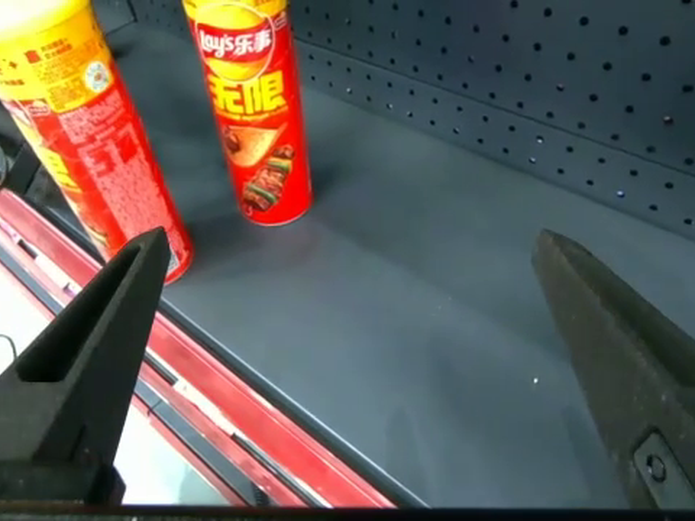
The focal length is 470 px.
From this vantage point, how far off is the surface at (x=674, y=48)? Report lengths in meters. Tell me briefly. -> 0.312m or so.
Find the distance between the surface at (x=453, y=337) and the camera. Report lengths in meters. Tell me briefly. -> It's roughly 0.327m from the lens.
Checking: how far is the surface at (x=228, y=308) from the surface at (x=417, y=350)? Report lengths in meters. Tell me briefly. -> Roughly 0.138m in a straight line.
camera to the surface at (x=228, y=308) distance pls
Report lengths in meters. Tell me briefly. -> Approximately 0.342m.
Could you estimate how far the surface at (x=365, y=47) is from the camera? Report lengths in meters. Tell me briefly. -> 0.445m or so.
